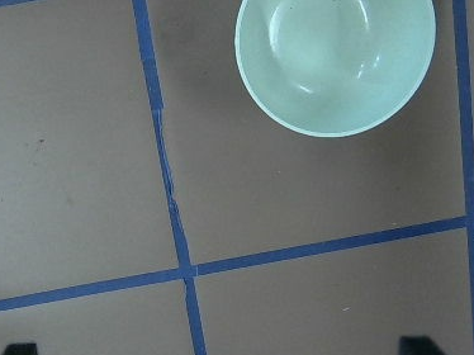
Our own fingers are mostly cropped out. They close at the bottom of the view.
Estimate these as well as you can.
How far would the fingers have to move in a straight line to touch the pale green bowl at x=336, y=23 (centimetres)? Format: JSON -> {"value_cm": 33.8}
